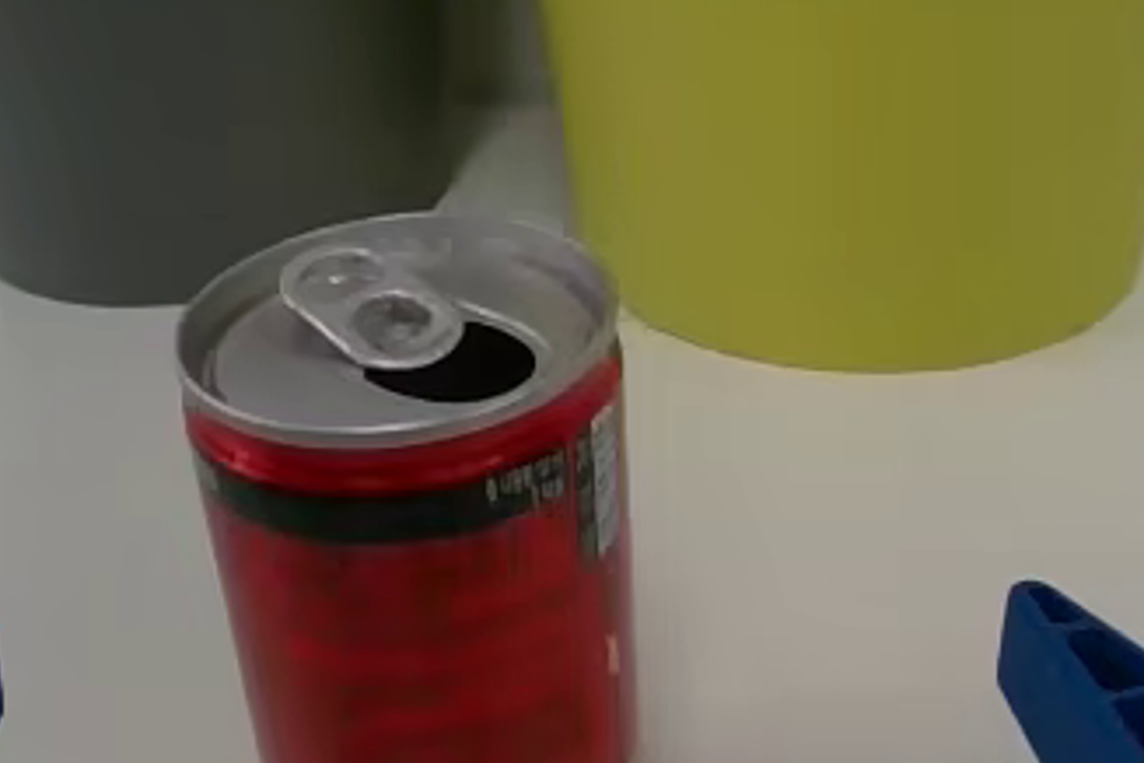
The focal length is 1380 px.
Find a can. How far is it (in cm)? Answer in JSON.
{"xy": [411, 624], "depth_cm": 14.8}
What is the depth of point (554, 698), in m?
0.160
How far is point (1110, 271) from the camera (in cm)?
34.4
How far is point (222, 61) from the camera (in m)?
0.369
